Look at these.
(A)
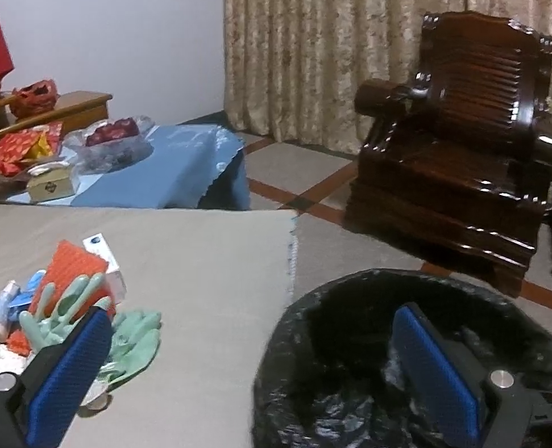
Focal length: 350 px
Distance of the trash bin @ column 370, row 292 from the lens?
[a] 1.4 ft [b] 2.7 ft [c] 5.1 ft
[a] 1.4 ft
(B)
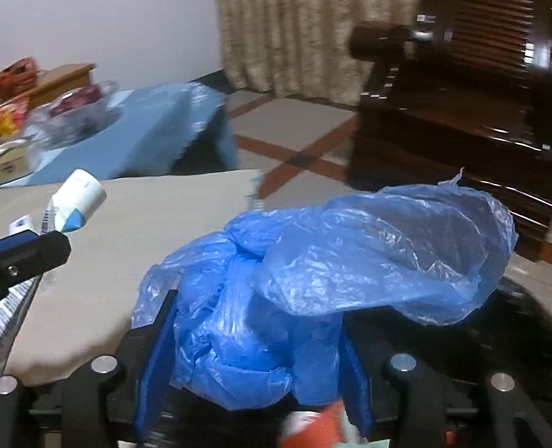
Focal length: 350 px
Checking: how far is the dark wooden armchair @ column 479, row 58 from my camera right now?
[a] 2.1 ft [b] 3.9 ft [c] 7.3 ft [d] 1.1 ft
[b] 3.9 ft
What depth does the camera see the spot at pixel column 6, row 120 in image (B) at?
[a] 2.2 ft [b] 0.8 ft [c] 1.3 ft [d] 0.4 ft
[a] 2.2 ft
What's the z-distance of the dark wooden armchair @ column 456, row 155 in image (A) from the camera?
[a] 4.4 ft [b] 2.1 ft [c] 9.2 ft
[a] 4.4 ft
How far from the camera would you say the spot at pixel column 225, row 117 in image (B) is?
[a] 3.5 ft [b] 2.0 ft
[a] 3.5 ft
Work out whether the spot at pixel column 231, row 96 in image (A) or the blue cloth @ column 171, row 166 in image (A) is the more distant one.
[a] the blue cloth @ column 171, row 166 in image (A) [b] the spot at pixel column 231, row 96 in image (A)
[b] the spot at pixel column 231, row 96 in image (A)
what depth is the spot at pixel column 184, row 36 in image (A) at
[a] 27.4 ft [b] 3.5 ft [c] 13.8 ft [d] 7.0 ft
[d] 7.0 ft
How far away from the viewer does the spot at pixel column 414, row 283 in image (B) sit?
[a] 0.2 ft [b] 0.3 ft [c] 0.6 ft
[b] 0.3 ft
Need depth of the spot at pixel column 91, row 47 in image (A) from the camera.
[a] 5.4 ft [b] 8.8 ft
[a] 5.4 ft
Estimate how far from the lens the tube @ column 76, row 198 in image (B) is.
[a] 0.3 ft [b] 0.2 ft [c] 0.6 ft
[c] 0.6 ft
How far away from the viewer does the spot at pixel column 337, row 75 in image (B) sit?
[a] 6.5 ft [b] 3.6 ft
[a] 6.5 ft
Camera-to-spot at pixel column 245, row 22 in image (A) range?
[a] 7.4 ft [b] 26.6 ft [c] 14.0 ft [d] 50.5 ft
[a] 7.4 ft
